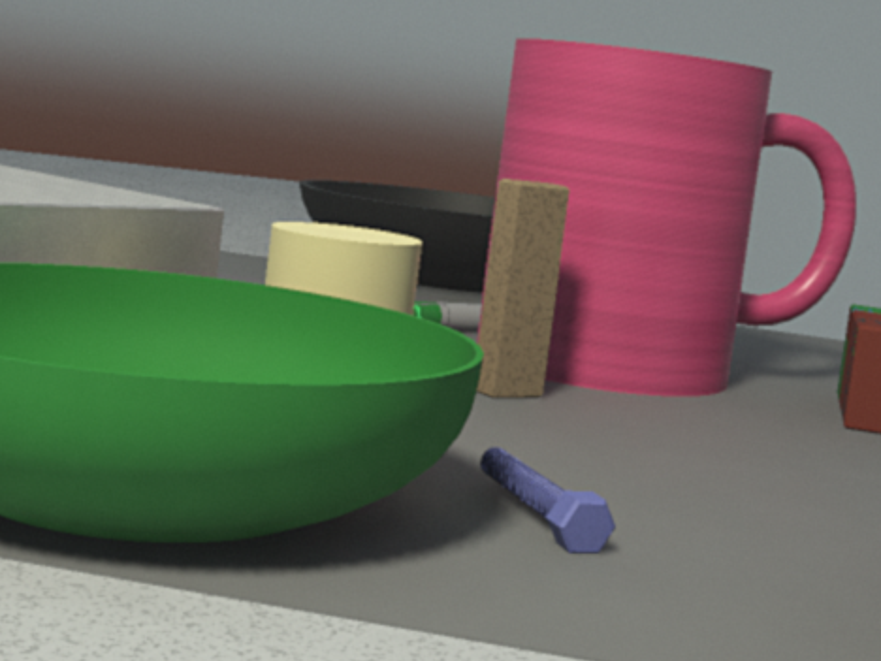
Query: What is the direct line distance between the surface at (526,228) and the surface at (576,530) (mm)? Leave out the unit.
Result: 137
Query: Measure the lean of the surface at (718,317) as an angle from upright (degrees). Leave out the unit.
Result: 0
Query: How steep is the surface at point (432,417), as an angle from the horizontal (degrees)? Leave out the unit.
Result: 83
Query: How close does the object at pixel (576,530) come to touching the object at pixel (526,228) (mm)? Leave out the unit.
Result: 87
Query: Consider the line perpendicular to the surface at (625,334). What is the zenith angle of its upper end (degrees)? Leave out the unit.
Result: 90
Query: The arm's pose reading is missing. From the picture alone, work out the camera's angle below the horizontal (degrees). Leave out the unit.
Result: 8
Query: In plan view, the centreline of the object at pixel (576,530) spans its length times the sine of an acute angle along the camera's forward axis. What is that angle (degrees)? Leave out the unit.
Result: 70
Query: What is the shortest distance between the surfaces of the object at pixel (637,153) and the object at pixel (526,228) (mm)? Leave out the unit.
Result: 22
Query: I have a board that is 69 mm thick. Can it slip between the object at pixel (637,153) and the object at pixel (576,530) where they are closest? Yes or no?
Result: yes
